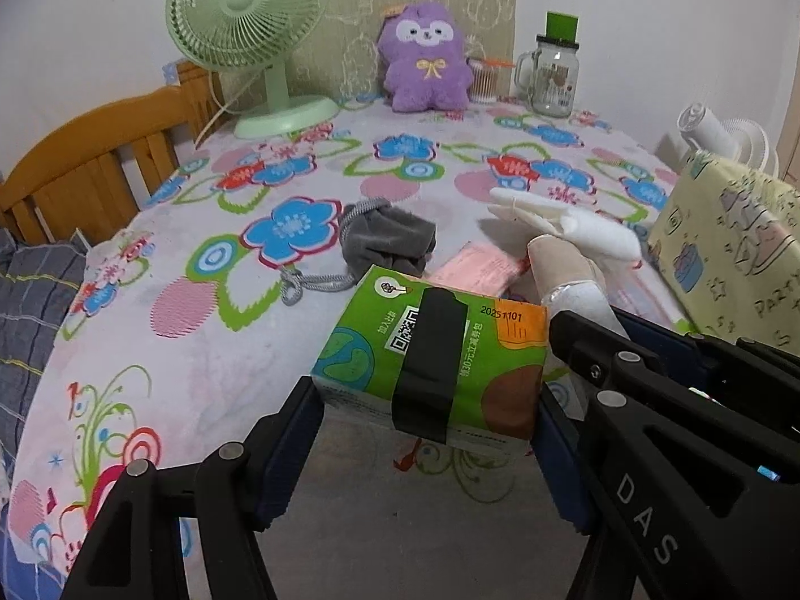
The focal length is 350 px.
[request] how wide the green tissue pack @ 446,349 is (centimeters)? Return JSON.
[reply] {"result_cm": 7.0}
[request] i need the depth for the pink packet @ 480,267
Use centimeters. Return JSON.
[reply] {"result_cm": 20.9}
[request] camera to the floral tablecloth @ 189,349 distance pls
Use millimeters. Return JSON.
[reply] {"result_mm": 175}
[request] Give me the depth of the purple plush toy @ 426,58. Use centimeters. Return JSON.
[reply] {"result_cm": 43.6}
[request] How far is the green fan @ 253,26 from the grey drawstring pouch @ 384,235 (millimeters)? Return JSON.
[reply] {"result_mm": 347}
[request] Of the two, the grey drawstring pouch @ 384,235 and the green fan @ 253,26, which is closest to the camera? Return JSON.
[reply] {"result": "grey drawstring pouch"}
